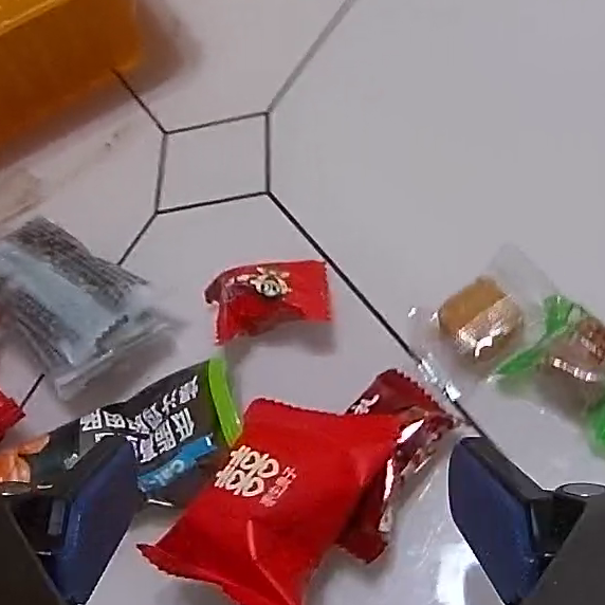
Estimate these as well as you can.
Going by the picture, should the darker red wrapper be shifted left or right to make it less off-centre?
left
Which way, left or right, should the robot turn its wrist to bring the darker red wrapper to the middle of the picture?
right
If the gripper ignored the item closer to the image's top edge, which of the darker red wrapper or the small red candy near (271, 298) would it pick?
the darker red wrapper
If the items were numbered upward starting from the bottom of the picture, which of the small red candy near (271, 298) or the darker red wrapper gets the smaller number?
the darker red wrapper
